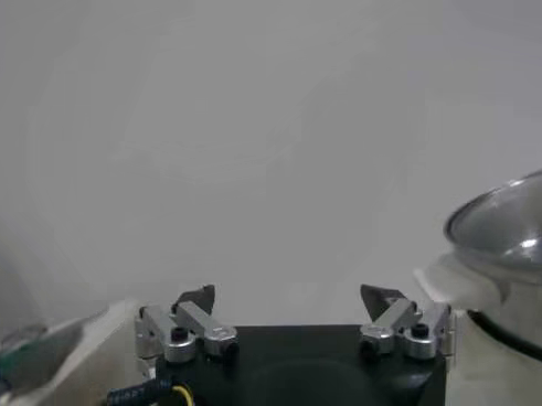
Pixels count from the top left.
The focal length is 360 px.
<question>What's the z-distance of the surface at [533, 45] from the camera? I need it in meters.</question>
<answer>0.553</answer>
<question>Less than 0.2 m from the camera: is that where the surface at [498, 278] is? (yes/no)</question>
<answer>No</answer>
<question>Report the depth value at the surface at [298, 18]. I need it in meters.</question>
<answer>0.592</answer>
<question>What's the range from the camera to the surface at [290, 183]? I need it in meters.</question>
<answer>0.627</answer>
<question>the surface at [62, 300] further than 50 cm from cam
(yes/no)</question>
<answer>Yes</answer>
